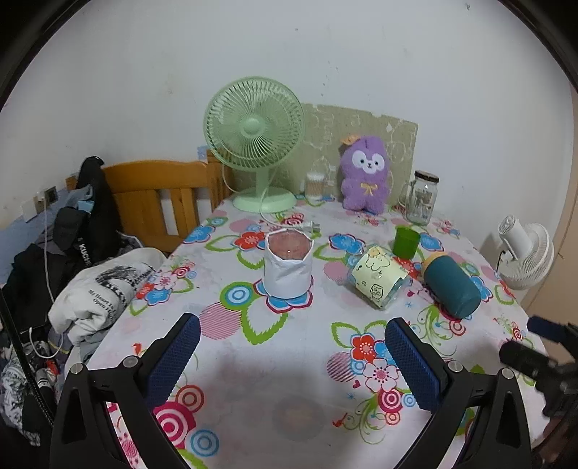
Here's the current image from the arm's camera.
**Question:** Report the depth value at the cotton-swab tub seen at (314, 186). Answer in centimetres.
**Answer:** ~62 centimetres

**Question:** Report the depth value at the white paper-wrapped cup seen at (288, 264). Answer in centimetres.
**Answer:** ~27 centimetres

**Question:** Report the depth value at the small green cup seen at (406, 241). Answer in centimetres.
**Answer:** ~38 centimetres

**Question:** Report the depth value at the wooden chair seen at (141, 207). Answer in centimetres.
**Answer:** ~71 centimetres

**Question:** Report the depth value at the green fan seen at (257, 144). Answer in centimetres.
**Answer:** ~42 centimetres

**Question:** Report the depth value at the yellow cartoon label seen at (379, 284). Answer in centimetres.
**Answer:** ~26 centimetres

